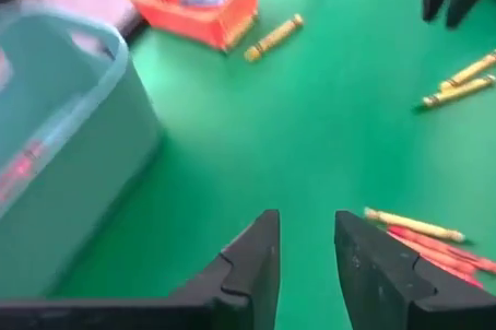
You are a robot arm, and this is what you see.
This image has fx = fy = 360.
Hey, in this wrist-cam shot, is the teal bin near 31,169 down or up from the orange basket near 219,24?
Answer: down
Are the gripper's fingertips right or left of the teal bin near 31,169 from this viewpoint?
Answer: right
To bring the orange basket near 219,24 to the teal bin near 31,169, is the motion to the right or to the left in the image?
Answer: left
